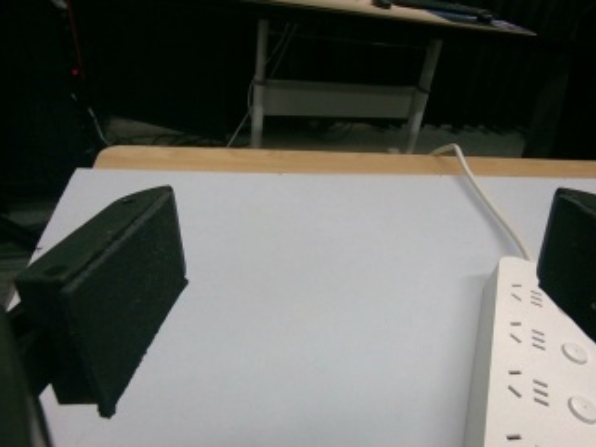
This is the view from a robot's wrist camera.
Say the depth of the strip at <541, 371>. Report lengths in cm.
Looks like 22.8 cm.
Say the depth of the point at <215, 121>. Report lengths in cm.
Looks like 194.0 cm.
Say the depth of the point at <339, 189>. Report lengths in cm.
Looks like 44.9 cm.
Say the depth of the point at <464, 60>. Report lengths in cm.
Looks like 248.5 cm.
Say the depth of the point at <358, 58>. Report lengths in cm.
Looks like 210.0 cm.
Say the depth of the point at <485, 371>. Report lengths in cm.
Looks like 23.6 cm.
